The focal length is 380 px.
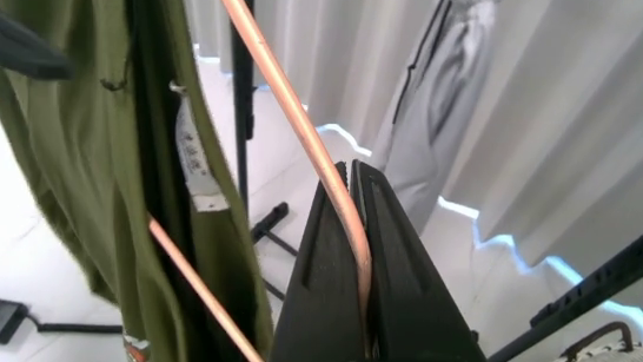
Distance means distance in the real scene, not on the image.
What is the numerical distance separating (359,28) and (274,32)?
1.469 ft

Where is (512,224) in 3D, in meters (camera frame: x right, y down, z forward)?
(0.655, 0.149, 1.306)

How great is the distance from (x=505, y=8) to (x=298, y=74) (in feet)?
2.768

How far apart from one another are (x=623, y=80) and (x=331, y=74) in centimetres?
93.4

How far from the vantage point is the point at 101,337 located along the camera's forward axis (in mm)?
998

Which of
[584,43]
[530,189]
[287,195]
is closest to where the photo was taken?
[584,43]

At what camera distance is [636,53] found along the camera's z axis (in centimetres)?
87.0

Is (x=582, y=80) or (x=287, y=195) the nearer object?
(x=582, y=80)

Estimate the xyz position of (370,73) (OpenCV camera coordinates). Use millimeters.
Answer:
(181, -399, 1424)

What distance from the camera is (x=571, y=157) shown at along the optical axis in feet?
3.514

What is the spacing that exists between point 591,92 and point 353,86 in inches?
31.81

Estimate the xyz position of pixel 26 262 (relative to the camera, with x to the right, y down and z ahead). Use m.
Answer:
(-0.873, 0.240, 1.102)

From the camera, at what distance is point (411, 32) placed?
122.3 cm

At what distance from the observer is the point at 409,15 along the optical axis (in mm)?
1200

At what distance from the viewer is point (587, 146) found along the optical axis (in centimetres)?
103.0

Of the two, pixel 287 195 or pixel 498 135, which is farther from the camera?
pixel 287 195

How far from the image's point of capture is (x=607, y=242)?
1162mm

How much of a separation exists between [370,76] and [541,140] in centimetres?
62.2

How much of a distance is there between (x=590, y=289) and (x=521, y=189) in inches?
25.59

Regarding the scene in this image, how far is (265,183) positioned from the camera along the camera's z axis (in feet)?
4.824

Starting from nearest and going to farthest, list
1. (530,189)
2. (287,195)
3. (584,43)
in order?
1. (584,43)
2. (530,189)
3. (287,195)

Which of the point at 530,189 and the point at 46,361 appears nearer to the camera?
the point at 46,361

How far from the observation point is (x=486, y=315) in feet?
3.954
